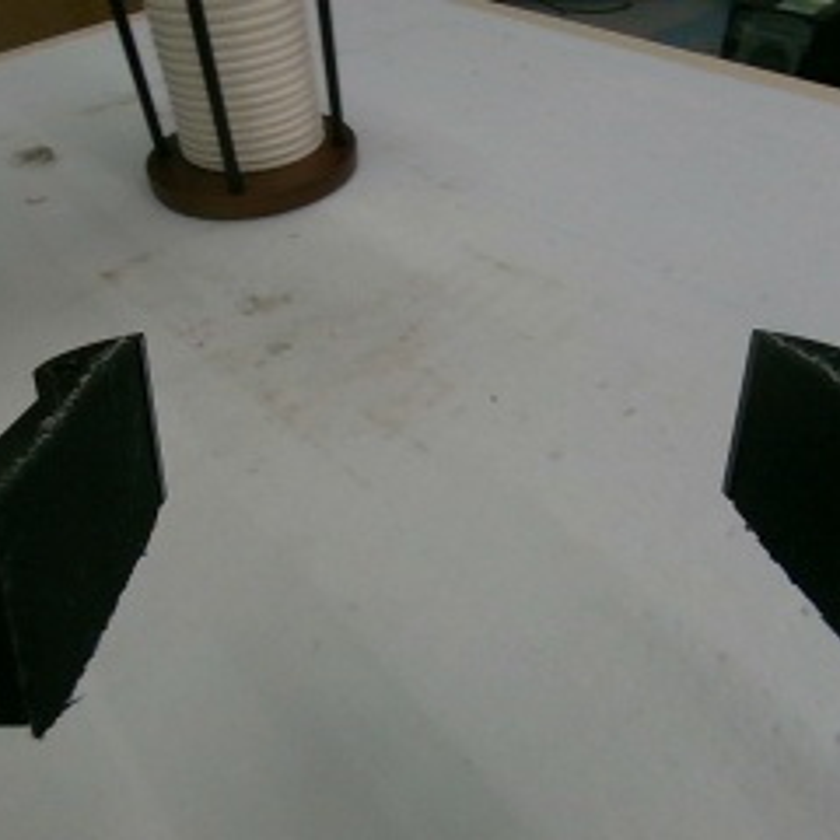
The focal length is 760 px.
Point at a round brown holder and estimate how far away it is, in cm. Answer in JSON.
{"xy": [190, 187], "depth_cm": 35.9}
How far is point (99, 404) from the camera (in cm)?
9.3
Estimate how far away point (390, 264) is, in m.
0.32
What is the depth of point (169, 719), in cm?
18.4
